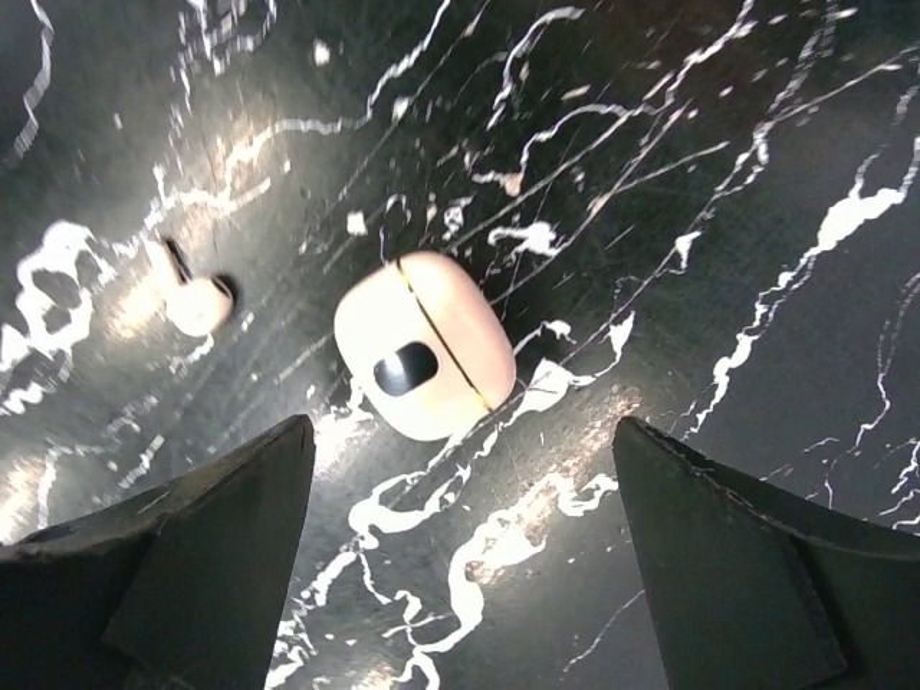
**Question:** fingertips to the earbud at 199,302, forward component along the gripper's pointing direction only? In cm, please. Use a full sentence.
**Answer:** To be level with the earbud at 199,302, the gripper must still advance 3.8 cm.

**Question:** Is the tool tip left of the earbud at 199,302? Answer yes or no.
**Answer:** No

